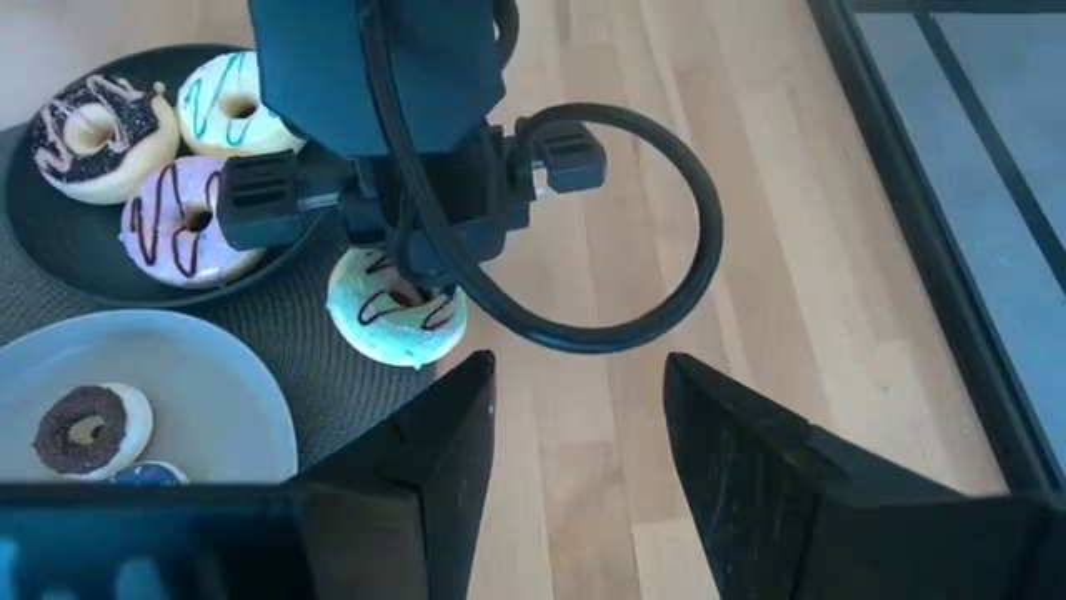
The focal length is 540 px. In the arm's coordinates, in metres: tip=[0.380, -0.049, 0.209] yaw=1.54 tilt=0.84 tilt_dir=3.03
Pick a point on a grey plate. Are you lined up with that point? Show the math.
Grey plate: pixel (224, 434)
Where the gripper would land, going straight down: (518, 507)
Offset right in the image ≈ -0.165 m
Offset up in the image ≈ 0.035 m
Image right, in the arm's axes = (cos(yaw), sin(yaw)) = (cos(1.54), sin(1.54)) = (0.031, 1.000)
Image up, in the arm's axes = (-sin(yaw), cos(yaw)) = (-1.000, 0.031)
Move = offset right × image right + offset up × image up = -0.165 × (0.031, 1.000) + 0.035 × (-1.000, 0.031) = (-0.040, -0.164) m
Goal = tip + move = (0.380, -0.049) + (-0.040, -0.164) = (0.340, -0.213) m
Length of the move = √((-0.040)² + (-0.164)²) = 0.169 m
Lined up (within 0.02 m)? 0.169 ≥ 0.02, so no
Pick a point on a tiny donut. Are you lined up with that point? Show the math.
Tiny donut: pixel (105, 139)
Where the gripper would land, going straight down: (518, 507)
Offset right in the image ≈ -0.258 m
Offset up in the image ≈ 0.201 m
Image right, in the arm's axes = (cos(yaw), sin(yaw)) = (cos(1.54), sin(1.54)) = (0.031, 1.000)
Image up, in the arm's axes = (-sin(yaw), cos(yaw)) = (-1.000, 0.031)
Move = offset right × image right + offset up × image up = -0.258 × (0.031, 1.000) + 0.201 × (-1.000, 0.031) = (-0.209, -0.252) m
Goal = tip + move = (0.380, -0.049) + (-0.209, -0.252) = (0.171, -0.301) m
Length of the move = √((-0.209)² + (-0.252)²) = 0.327 m
Lined up (within 0.02 m)? 0.327 ≥ 0.02, so no
